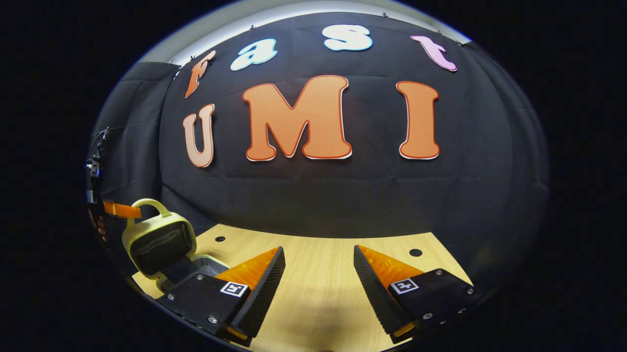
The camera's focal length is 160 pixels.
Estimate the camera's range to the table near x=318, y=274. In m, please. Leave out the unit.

0.414

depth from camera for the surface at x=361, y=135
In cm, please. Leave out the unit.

43.5

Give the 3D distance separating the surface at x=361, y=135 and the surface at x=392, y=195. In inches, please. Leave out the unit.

9.8

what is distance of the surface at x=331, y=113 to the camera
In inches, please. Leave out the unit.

16.7

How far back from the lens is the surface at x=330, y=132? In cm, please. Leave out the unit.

44.4

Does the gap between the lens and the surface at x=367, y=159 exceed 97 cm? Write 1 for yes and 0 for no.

0

